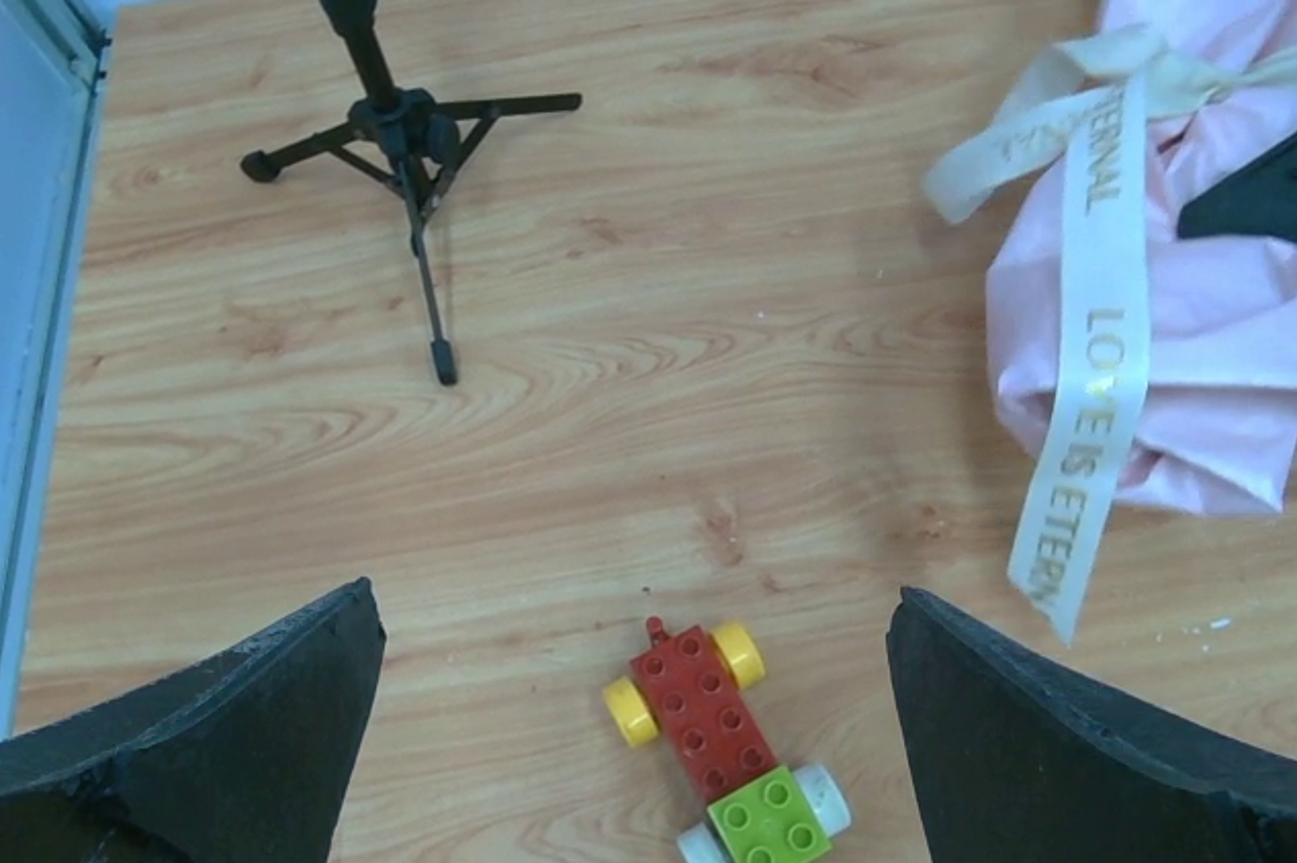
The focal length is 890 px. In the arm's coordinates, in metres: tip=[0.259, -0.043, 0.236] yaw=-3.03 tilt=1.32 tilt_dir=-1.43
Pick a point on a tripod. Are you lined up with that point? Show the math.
Tripod: pixel (399, 121)
Spot straight below the gripper: (684, 767)
Gap right in the image ≈ -0.125 m
Gap up in the image ≈ 0.282 m
Image right, in the arm's axes = (cos(yaw), sin(yaw)) = (cos(-3.03), sin(-3.03)) = (-0.994, -0.111)
Image up, in the arm's axes = (-sin(yaw), cos(yaw)) = (0.111, -0.994)
Move = gap right × image right + gap up × image up = -0.125 × (-0.994, -0.111) + 0.282 × (0.111, -0.994) = (0.156, -0.266) m
Goal = tip + move = (0.259, -0.043) + (0.156, -0.266) = (0.415, -0.309) m
Length of the move = √(0.156² + (-0.266)²) = 0.308 m
Lined up (within 0.02 m)? 0.308 ≥ 0.02, so no
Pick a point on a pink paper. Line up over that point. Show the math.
Pink paper: pixel (1267, 307)
Spot straight below the gripper: (684, 767)
Gap right in the image ≈ 0.195 m
Gap up in the image ≈ 0.129 m
Image right, in the arm's axes = (cos(yaw), sin(yaw)) = (cos(-3.03), sin(-3.03)) = (-0.994, -0.111)
Image up, in the arm's axes = (-sin(yaw), cos(yaw)) = (0.111, -0.994)
Move = gap right × image right + gap up × image up = 0.195 × (-0.994, -0.111) + 0.129 × (0.111, -0.994) = (-0.180, -0.150) m
Goal = tip + move = (0.259, -0.043) + (-0.180, -0.150) = (0.079, -0.193) m
Length of the move = √((-0.180)² + (-0.150)²) = 0.234 m
Lined up already (within 0.02 m)? 0.234 ≥ 0.02, so no
